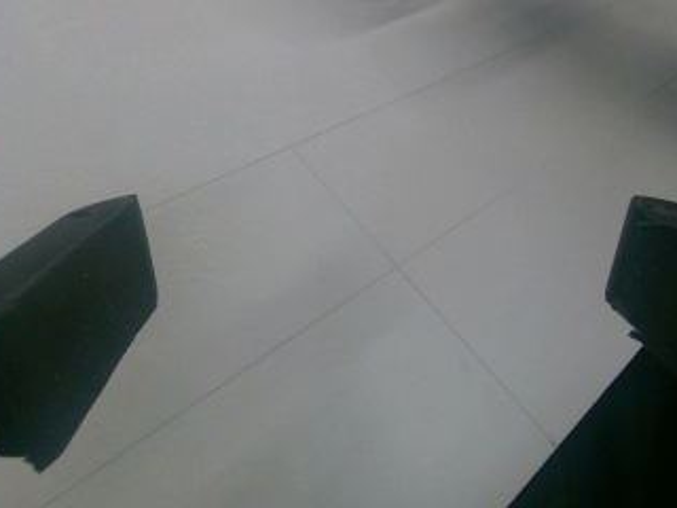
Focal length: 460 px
Quick one: depth of the spot at (172, 56) (cm)?
Answer:
28 cm
What depth would a depth sensor at the camera report for the spot at (178, 295) (cm)?
Answer:
21 cm
Tell me the distance from the viewpoint to the spot at (515, 348). (Unit: cm)
Answer:
22 cm
